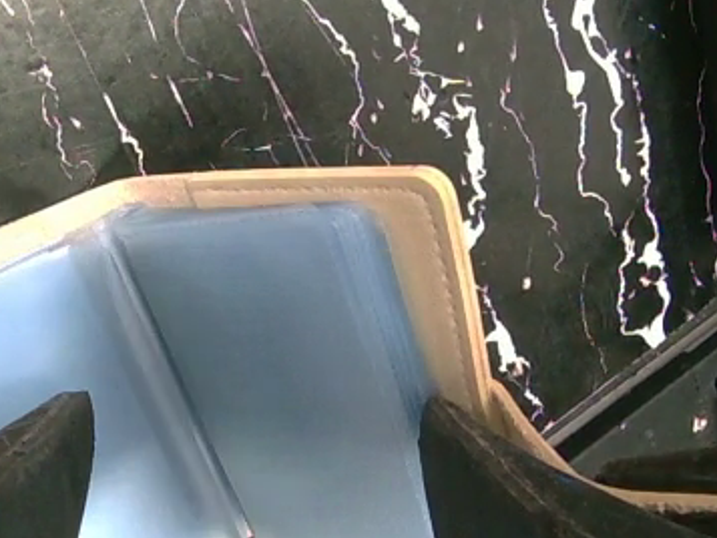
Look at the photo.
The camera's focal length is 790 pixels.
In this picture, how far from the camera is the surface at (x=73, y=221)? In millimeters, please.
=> Its depth is about 167 millimeters.
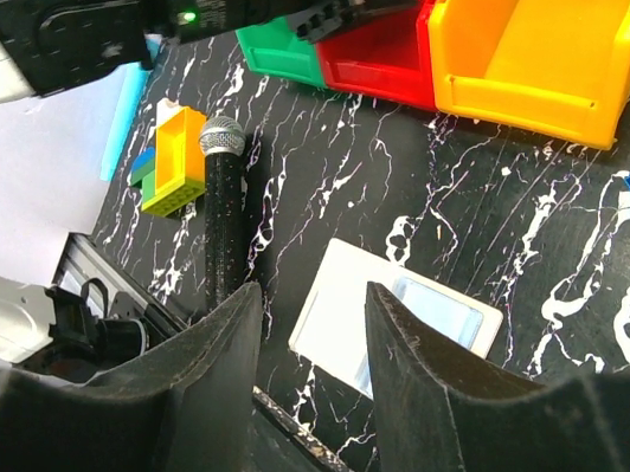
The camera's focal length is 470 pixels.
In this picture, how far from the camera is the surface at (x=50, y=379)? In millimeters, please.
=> Its depth is about 468 millimeters.
